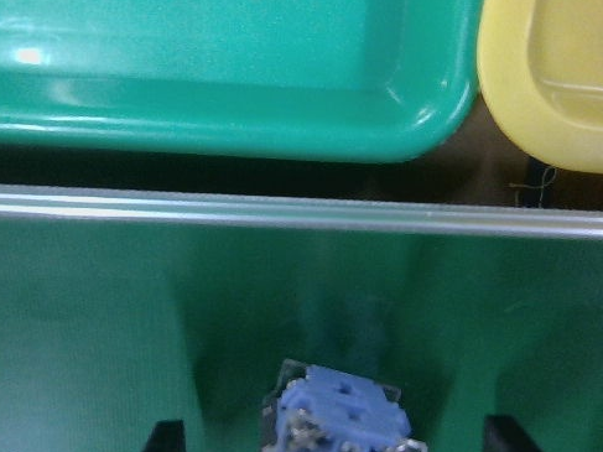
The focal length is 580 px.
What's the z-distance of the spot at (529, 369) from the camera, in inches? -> 5.8
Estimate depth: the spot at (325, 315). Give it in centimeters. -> 14.3
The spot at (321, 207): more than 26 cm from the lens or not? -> Nope.
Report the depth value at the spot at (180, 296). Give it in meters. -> 0.141
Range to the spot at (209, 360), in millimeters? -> 146
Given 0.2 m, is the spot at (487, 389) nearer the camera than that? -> Yep.
